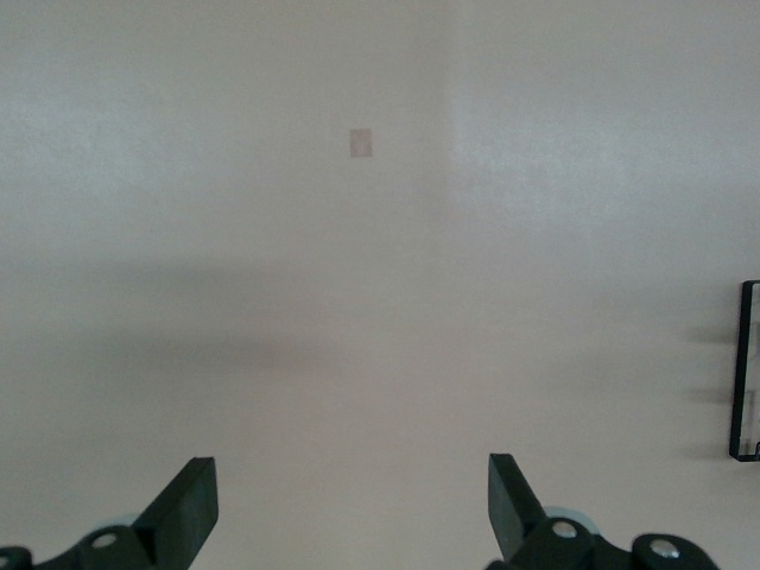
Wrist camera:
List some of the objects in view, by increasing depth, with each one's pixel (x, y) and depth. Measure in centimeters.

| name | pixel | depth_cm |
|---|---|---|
| beige square sticker | [360, 139] | 50.2 |
| black rectangular frame | [740, 380] | 55.6 |

